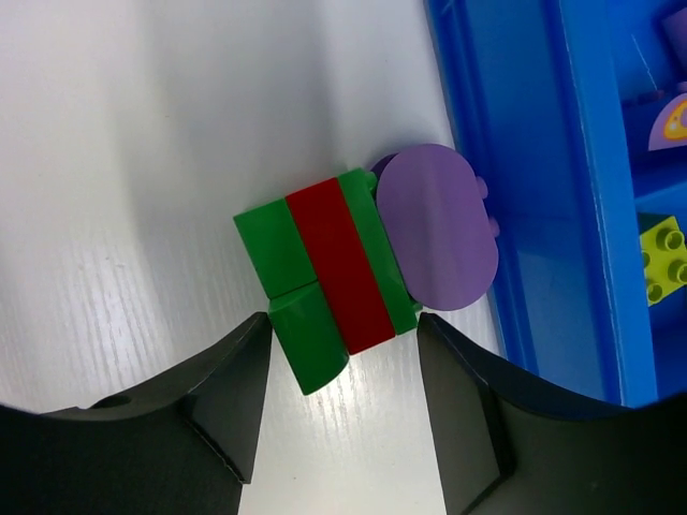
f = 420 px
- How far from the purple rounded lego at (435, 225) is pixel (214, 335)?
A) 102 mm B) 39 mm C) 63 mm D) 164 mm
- A
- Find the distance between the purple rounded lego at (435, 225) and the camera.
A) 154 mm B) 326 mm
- A
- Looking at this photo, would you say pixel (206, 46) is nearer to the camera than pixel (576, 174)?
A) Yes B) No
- B
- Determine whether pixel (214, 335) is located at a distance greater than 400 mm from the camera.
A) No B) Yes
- A
